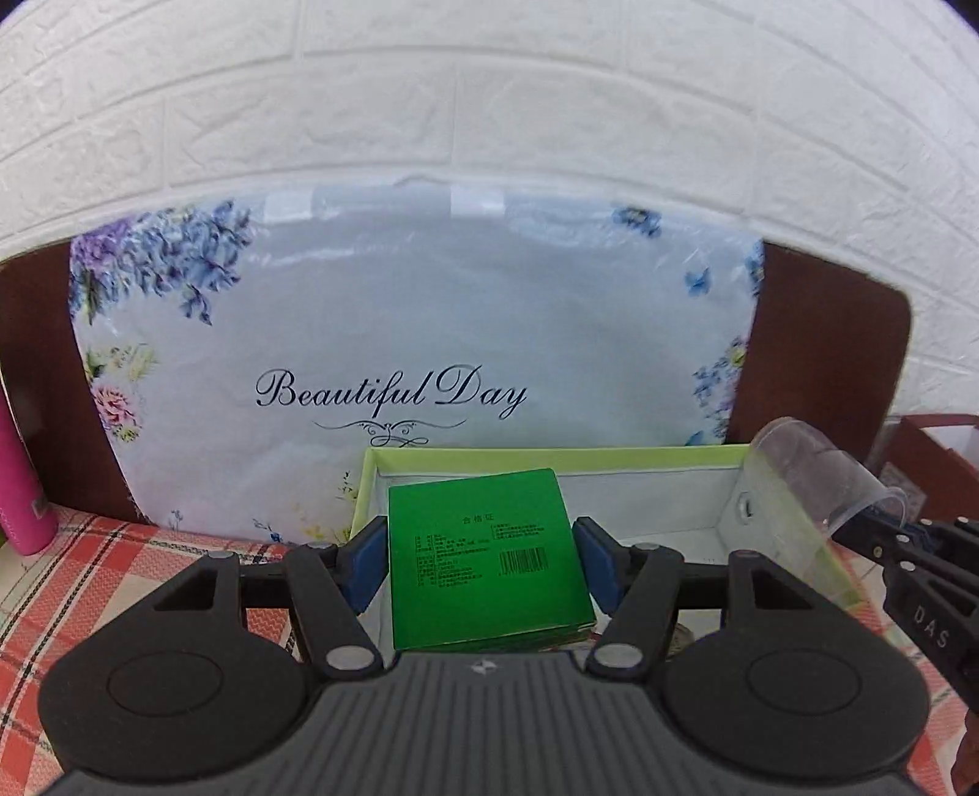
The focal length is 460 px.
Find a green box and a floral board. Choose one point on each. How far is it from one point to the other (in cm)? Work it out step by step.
Green box: at (484, 559), depth ≈ 12.9 cm
Floral board: at (256, 341), depth ≈ 24.9 cm
Difference in the image plane ≈ 16.2 cm
Depth difference = 24.9 - 12.9 = 12.0 cm
Straight-line distance = sqrt(difference in the image plane^2 + depth difference^2) = sqrt(16.2^2 + 12.0^2) = 20.2 cm
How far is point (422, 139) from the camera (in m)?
0.224
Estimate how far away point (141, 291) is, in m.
0.225
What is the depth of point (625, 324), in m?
0.258
